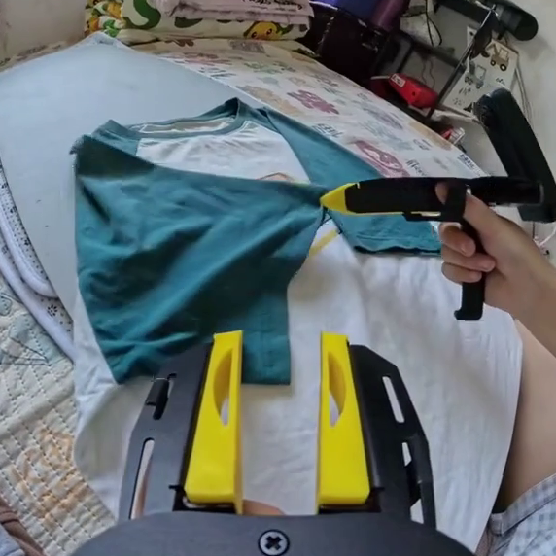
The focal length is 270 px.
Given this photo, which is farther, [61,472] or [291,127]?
[291,127]

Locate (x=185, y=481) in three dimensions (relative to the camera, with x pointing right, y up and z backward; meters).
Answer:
(-0.025, -0.051, -0.055)

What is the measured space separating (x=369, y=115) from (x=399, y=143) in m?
0.178

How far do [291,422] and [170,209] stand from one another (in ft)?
0.785

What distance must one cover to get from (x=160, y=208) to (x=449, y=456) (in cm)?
40.3

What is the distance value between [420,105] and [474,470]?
2.266 meters

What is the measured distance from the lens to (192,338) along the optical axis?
20.2 centimetres

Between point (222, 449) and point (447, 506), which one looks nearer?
point (222, 449)

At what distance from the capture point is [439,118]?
5.614 feet

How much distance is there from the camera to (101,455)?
0.141m

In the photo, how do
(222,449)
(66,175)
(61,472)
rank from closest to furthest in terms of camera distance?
(222,449) < (61,472) < (66,175)

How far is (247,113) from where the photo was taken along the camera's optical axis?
47.4 centimetres

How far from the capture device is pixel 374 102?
1.044 meters

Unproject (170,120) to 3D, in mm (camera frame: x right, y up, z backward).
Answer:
(-172, 265, -396)

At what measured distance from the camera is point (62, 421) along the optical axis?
15.6 centimetres

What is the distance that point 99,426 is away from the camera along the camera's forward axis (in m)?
0.150

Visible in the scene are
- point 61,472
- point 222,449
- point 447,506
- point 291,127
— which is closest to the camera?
point 222,449

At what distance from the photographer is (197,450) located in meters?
0.063

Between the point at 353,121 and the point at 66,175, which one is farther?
the point at 353,121

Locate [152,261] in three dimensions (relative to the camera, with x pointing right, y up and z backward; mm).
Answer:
(-112, 17, -231)

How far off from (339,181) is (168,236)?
288mm

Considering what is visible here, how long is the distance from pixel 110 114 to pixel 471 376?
0.694 meters

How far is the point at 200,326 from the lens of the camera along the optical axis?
212 millimetres
